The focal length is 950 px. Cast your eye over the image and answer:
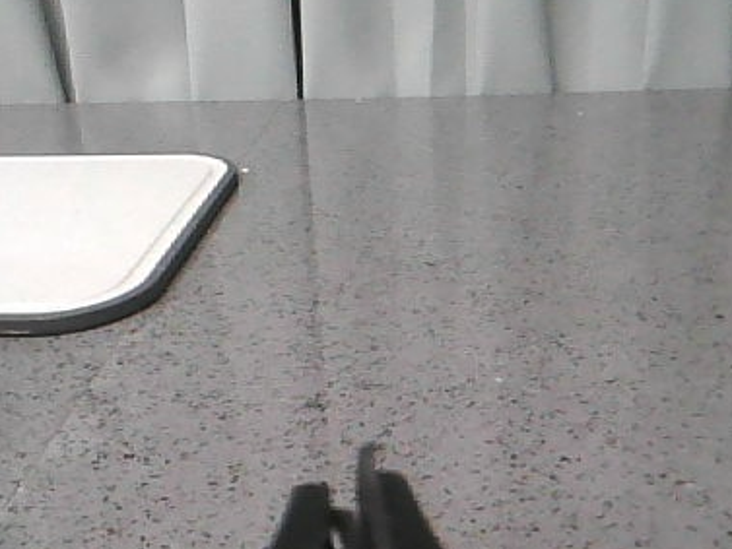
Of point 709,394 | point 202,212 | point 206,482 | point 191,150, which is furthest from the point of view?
point 191,150

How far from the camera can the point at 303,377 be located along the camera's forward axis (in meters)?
0.346

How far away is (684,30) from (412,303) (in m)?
0.436

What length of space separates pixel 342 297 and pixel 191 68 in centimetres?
42.7

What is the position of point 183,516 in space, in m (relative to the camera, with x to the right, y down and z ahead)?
(-0.052, 0.070, 0.272)

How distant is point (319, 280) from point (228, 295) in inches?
1.66

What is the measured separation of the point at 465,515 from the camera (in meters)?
0.270

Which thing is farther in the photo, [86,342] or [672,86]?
[672,86]

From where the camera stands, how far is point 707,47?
73.4 centimetres

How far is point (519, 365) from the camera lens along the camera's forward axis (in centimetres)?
34.9

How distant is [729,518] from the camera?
0.266 meters

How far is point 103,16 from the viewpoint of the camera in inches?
30.11

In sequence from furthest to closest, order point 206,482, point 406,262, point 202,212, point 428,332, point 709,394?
point 202,212 > point 406,262 > point 428,332 > point 709,394 > point 206,482

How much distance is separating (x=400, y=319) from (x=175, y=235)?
0.138 m

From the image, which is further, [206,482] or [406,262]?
[406,262]

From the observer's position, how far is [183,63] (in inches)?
30.88

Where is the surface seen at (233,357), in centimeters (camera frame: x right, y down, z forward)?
(-5.0, 3.2, 36.2)

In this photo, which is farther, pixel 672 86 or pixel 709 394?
pixel 672 86

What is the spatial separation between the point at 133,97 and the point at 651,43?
412 millimetres

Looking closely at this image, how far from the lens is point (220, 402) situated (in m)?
0.331

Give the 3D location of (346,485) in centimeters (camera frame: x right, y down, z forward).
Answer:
(-0.6, 6.3, 28.4)

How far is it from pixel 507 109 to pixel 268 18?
201 millimetres

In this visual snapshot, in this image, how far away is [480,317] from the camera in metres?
0.388
